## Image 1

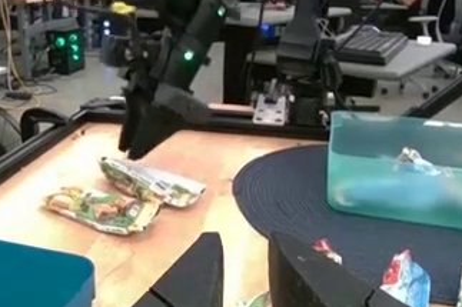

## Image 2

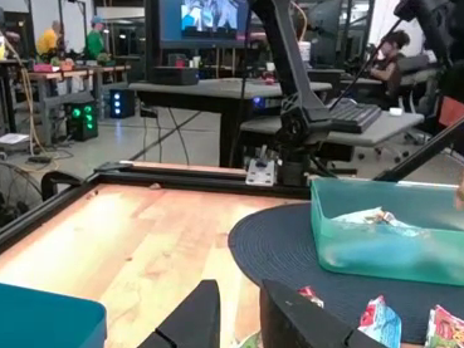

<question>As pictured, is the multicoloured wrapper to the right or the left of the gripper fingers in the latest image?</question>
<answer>right</answer>
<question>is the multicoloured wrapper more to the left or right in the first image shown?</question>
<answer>left</answer>
